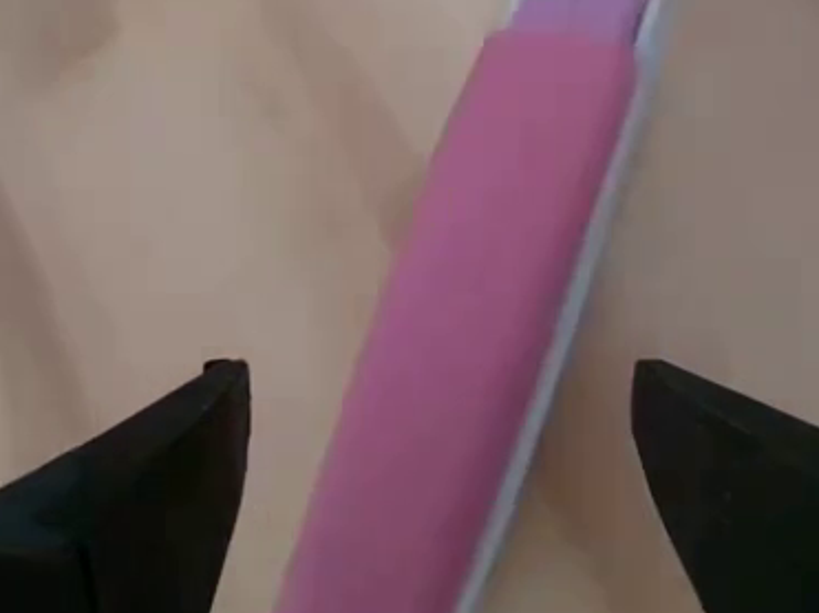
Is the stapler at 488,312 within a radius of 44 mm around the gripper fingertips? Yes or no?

yes

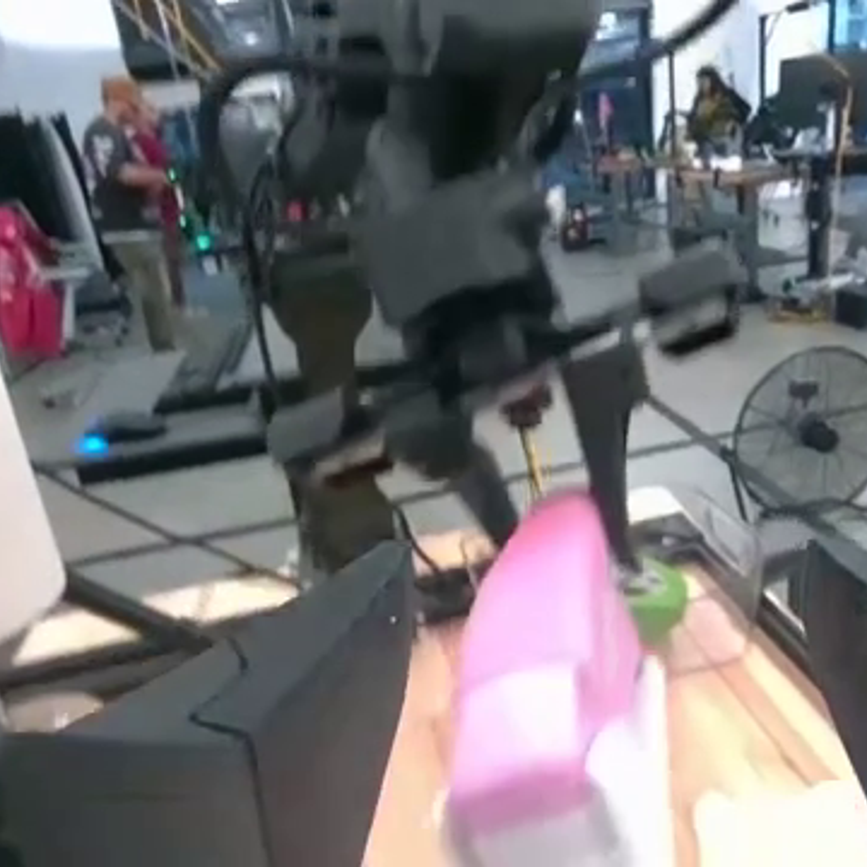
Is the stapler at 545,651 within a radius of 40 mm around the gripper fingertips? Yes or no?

no

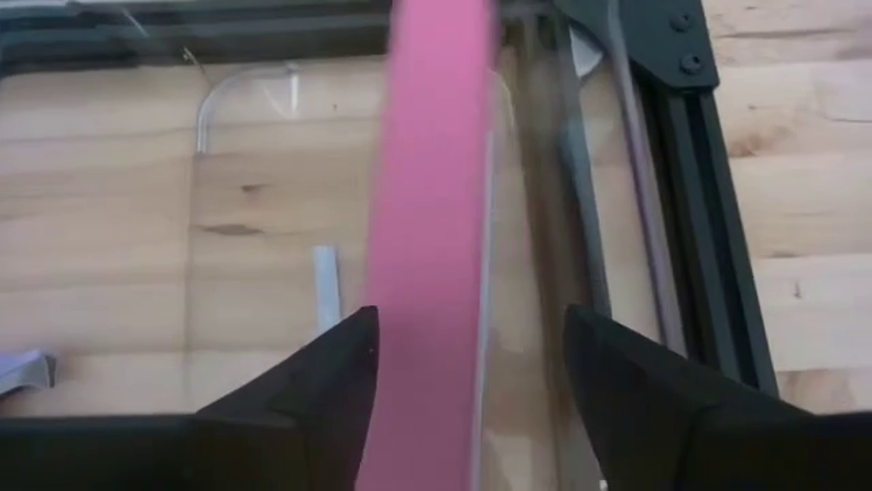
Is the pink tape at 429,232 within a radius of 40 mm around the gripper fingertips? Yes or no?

yes

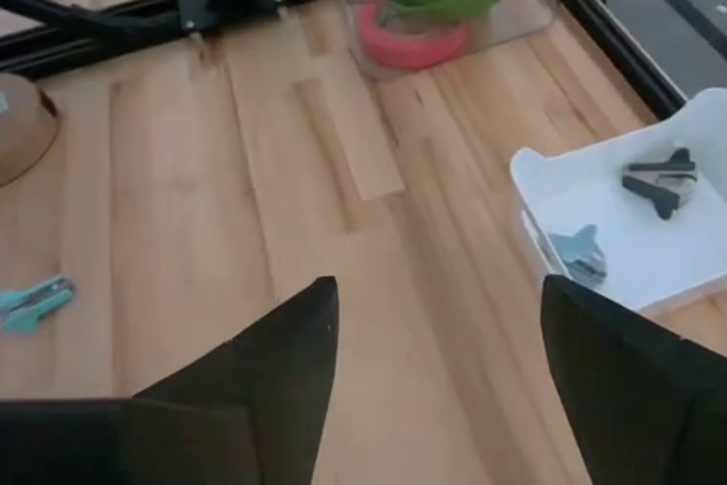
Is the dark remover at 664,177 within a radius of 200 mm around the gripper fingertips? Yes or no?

no

